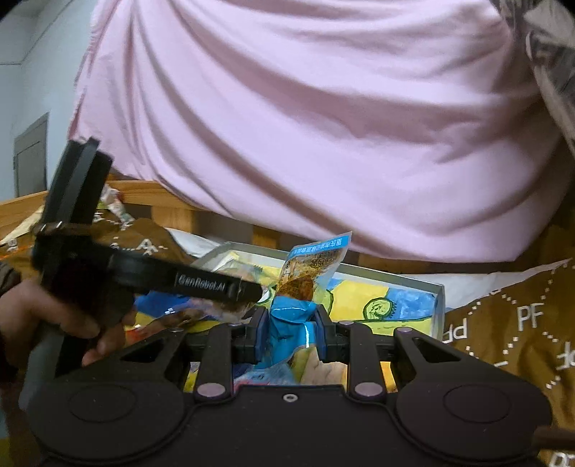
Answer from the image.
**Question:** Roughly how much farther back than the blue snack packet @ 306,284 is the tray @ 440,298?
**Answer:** 0.140 m.

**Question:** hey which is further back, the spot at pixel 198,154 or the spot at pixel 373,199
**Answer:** The spot at pixel 198,154.

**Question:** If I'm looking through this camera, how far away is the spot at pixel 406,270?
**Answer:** 0.377 m.

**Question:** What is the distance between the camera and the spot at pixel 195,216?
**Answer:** 0.515 m.

